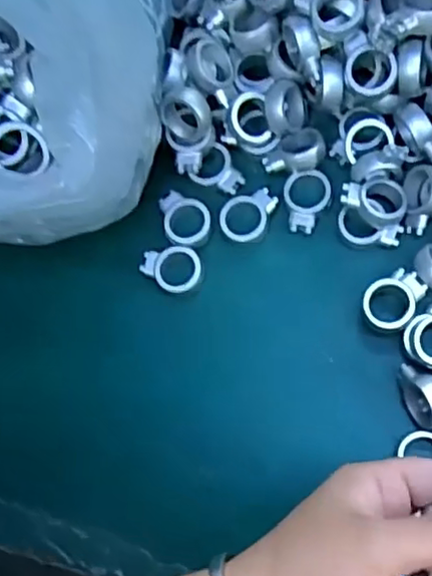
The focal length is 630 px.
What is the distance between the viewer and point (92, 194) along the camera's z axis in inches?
11.32

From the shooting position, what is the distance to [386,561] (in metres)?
0.216

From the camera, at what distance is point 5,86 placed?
313 millimetres

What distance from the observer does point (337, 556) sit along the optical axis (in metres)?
0.217

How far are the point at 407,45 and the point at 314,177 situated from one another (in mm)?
77

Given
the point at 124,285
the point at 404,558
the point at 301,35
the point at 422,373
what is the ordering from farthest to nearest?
the point at 124,285
the point at 301,35
the point at 422,373
the point at 404,558

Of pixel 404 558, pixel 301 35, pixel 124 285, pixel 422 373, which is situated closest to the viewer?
pixel 404 558

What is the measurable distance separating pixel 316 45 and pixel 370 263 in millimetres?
111

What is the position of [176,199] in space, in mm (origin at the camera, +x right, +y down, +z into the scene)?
(-20, -48, 362)

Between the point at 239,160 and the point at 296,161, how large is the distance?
3.7cm

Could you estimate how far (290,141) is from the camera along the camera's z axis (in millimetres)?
354

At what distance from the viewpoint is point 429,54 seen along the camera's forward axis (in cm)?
31.6

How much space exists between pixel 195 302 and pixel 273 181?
7.9 cm

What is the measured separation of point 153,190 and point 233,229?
4.9 cm

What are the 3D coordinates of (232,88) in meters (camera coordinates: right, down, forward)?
(0.010, -0.105, 0.356)

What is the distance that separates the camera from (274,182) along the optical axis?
1.166 ft

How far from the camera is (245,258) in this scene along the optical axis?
13.88 inches

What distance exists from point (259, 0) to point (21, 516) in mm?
294

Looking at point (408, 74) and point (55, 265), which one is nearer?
point (408, 74)

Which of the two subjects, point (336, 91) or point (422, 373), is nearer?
point (422, 373)

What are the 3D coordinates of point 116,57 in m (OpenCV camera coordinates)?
(-0.040, -0.094, 0.283)

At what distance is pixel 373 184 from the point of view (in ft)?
1.093

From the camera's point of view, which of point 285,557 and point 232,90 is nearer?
point 285,557
